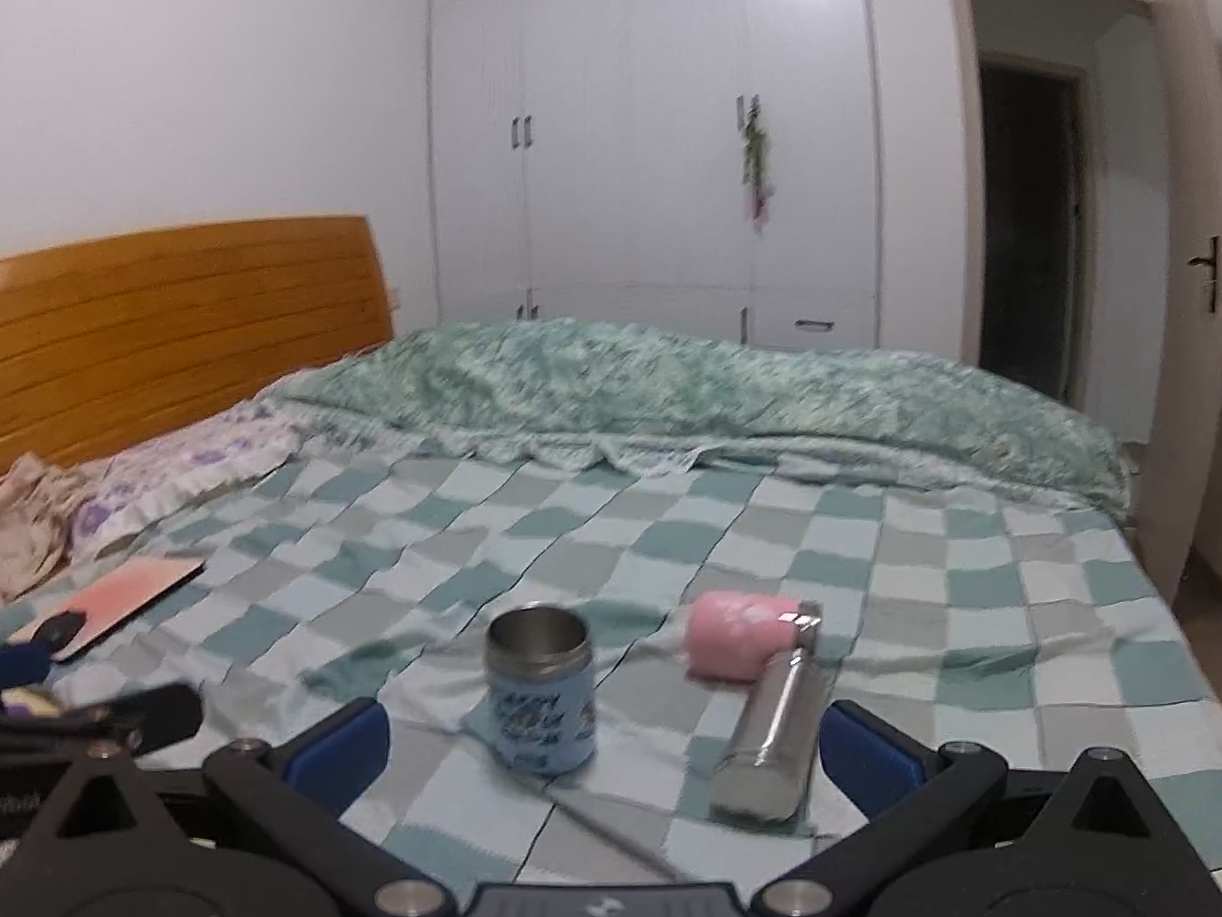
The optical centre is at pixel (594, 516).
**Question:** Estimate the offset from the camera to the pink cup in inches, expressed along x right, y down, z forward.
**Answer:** (4.3, 2.6, 21.7)

